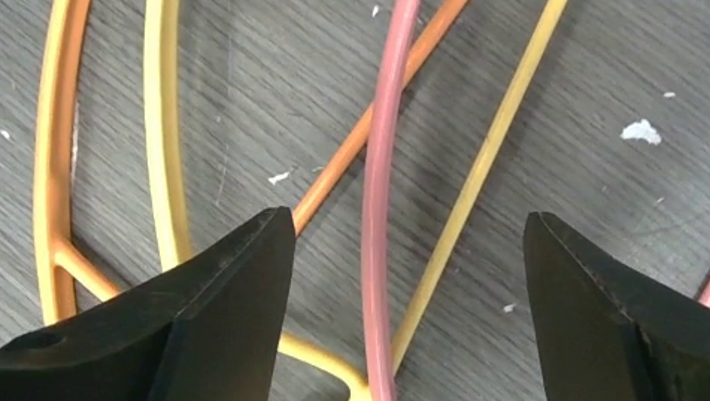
From the camera's point of view, is pixel (215,392) or pixel (12,64) farther away? Answer: pixel (12,64)
Give me the depth of pixel (476,48). Report lengths in cm. Roughly is fine. Number only. Answer: 18
What's the range from the camera to pixel (504,355) (cm)? Roughly is fine. Number only. Answer: 19
How far does the camera sit from pixel (78,225) (cm)? Roughly is fine. Number only. Answer: 22
What's the camera depth reading for pixel (709,233) (cm)? Roughly is fine. Number only. Answer: 17
Checking: how far is pixel (158,204) from my camera right now (cm)? Roughly is fine. Number only. Answer: 19
Judging from the image, how far is pixel (12,64) from pixel (476,48) (cm)? Roughly is fine. Number only. Answer: 15
